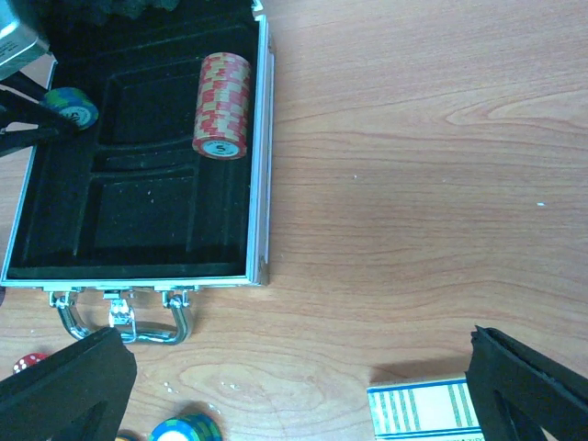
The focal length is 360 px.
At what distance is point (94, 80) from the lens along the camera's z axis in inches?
12.53

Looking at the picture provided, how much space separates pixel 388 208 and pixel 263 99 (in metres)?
0.119

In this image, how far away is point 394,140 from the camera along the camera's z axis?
0.838ft

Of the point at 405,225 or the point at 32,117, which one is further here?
the point at 32,117

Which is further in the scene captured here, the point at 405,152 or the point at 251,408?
the point at 405,152

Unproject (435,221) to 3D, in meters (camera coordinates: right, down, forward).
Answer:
(0.092, 0.001, 0.233)

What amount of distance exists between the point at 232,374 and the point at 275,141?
0.172 metres

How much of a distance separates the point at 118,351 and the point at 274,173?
0.202 m

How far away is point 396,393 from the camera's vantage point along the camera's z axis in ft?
0.634

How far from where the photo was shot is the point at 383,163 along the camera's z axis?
0.253 m

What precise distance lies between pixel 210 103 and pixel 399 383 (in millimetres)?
214

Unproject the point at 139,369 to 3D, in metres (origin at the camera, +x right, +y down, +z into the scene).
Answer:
(-0.112, 0.108, 0.258)

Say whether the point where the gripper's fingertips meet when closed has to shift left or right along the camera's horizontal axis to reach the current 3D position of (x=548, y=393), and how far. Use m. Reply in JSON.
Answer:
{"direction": "right", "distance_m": 0.046}

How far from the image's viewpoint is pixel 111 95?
0.318 m

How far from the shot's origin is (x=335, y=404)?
0.219 metres

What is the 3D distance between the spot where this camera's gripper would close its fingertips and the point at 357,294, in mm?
144

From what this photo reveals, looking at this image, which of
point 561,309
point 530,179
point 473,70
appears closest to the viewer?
point 561,309

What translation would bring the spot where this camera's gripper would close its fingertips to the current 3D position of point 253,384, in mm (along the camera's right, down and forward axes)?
(-28, 74, 139)

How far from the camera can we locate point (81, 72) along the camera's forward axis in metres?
0.319

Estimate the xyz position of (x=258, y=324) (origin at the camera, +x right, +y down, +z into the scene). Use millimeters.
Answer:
(-24, 71, 244)

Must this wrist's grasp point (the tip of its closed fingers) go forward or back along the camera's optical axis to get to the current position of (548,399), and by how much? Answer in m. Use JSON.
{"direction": "back", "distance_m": 0.029}

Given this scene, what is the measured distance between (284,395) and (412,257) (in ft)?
0.394

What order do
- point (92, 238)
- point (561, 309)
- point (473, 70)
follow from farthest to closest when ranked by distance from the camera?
point (92, 238) → point (473, 70) → point (561, 309)

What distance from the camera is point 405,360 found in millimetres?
215

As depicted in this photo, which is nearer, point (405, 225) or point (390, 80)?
point (405, 225)

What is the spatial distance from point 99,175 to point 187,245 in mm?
109

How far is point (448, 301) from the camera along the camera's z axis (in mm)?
218
